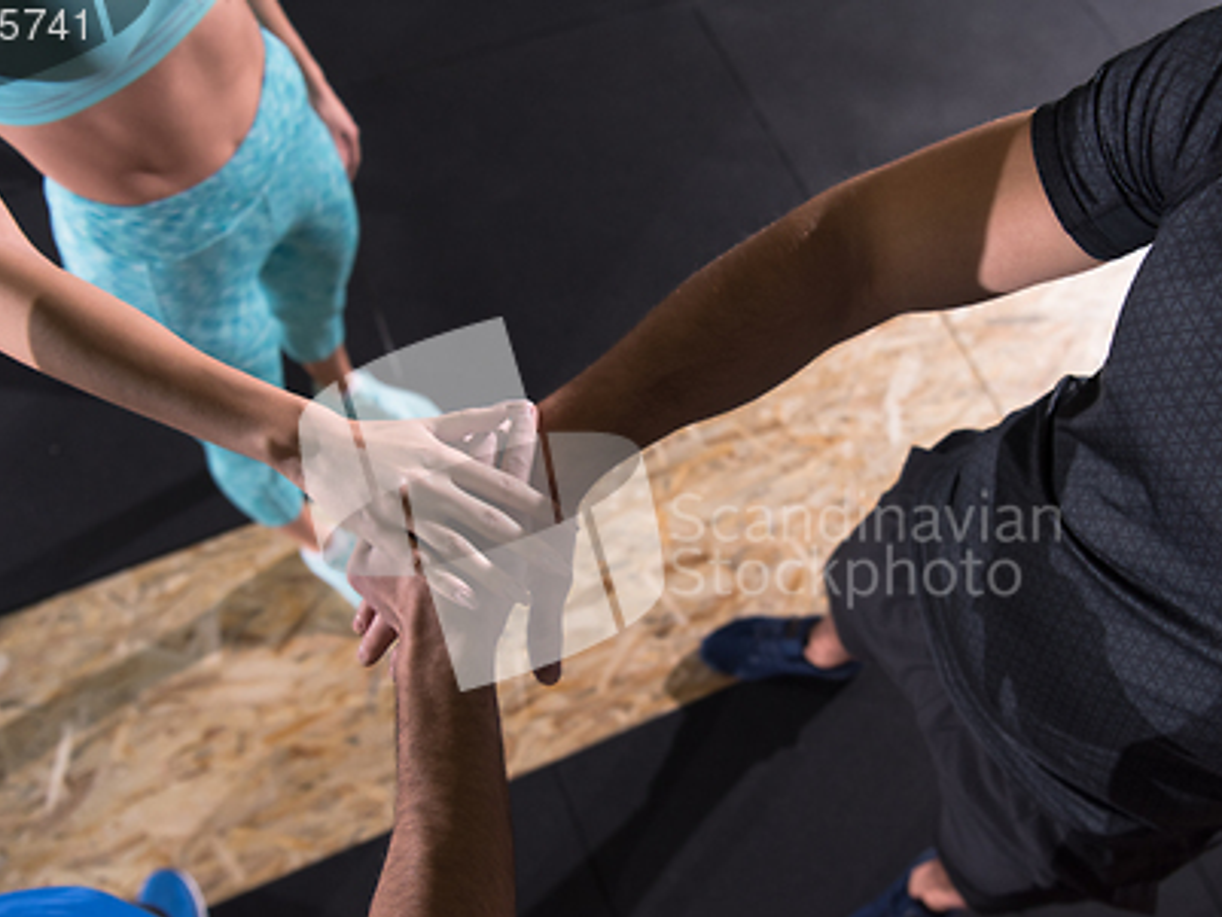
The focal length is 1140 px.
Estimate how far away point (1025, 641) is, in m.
0.93
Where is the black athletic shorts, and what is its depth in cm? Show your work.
Position in the image: (970, 781)
Edges: (842, 543), (1135, 909)
Apparent size = sqrt((1135 - 842)^2 + (909 - 543)^2) = 469 px
True size: about 44.4 cm
Depth = focal length * true size / apparent size = 1140 * 44.4 / 469 = 107.9 cm
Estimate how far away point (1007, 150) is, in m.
0.89
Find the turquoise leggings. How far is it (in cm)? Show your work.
Position in the image: (236, 260)
Edges: (230, 498), (266, 35)
Apparent size = sqrt((266 - 230)^2 + (498 - 35)^2) = 464 px
True size: about 46.0 cm
Depth = focal length * true size / apparent size = 1140 * 46.0 / 464 = 113.0 cm
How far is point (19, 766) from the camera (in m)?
1.40
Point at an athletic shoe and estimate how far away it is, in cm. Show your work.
Position in the image: (769, 650)
Edges: (702, 644), (857, 662)
Apparent size = sqrt((857 - 702)^2 + (662 - 644)^2) = 156 px
True size: about 20.2 cm
Depth = focal length * true size / apparent size = 1140 * 20.2 / 156 = 147.6 cm
